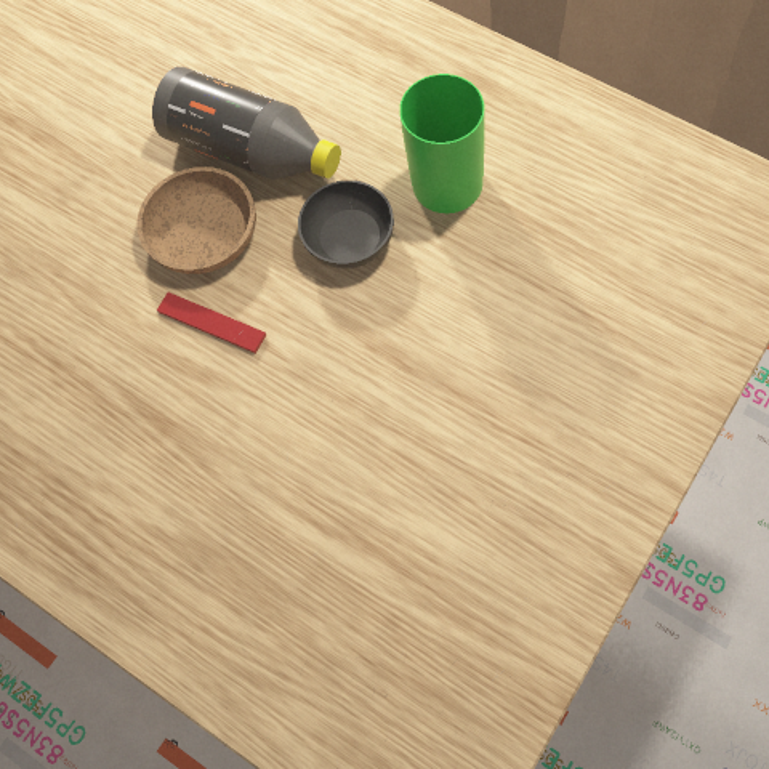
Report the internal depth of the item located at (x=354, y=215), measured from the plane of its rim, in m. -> 0.024
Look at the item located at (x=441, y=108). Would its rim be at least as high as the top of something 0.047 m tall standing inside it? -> yep
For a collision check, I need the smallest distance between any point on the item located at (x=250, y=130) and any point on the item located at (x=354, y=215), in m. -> 0.006
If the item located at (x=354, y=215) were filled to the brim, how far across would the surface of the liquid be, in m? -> 0.077
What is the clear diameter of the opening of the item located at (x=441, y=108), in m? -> 0.064
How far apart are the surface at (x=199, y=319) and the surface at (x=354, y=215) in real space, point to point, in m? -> 0.161
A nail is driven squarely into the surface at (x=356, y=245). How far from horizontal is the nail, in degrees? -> 90
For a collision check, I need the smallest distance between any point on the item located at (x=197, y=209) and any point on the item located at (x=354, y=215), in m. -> 0.039
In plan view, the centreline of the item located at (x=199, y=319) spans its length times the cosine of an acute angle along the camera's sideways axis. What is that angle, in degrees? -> 26
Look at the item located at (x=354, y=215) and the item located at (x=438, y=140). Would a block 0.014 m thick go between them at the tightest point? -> yep
